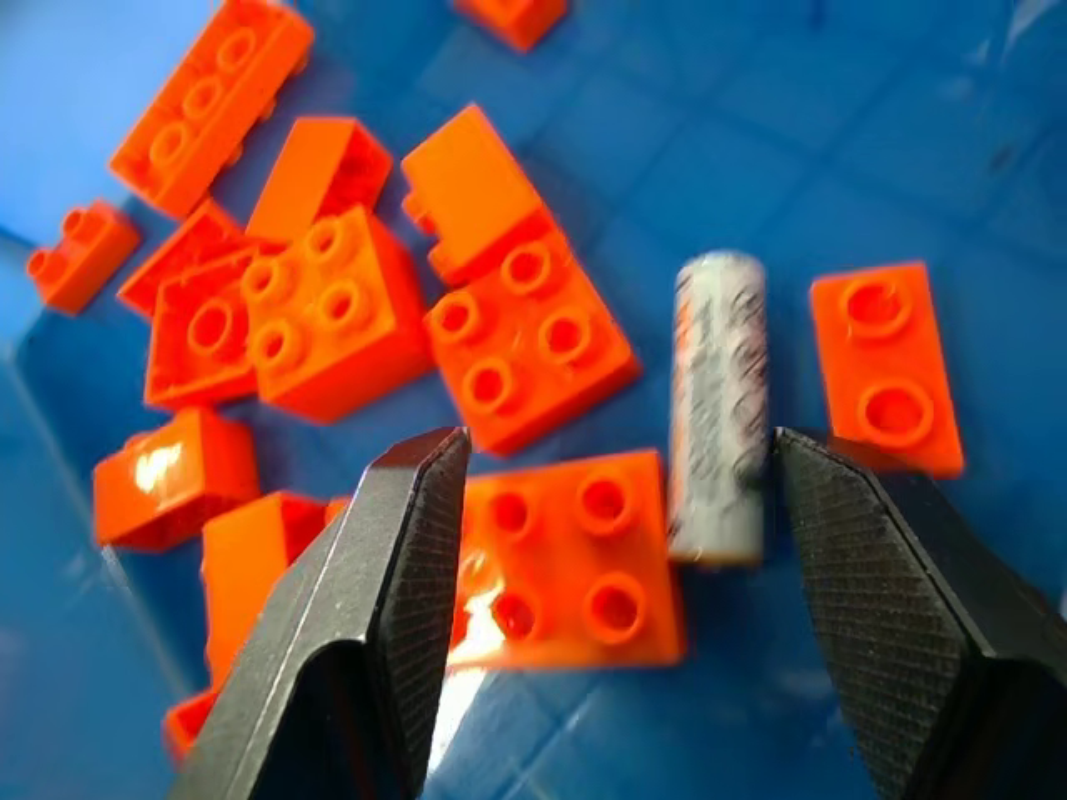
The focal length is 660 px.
* **the battery grip opening:** 1.4 cm.
* **length of the battery:** 4.9 cm.
